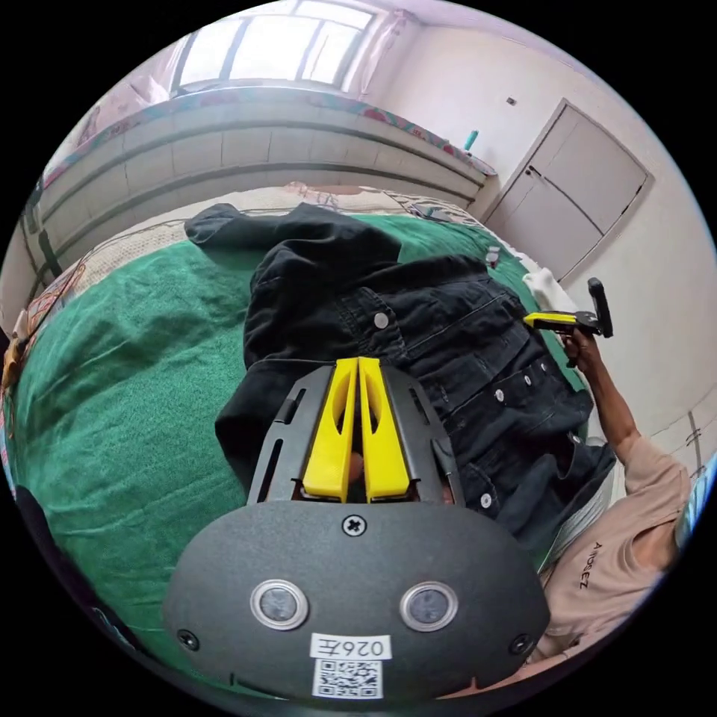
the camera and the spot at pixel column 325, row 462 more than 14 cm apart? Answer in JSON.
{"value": false}
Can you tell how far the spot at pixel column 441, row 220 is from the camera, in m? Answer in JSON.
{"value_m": 0.509}
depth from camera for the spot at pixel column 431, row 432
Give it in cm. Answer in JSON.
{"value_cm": 7.9}
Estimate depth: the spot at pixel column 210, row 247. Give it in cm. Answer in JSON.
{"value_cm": 20.1}
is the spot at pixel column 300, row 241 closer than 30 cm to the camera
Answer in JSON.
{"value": true}
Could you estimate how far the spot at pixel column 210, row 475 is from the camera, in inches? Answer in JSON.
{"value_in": 4.9}
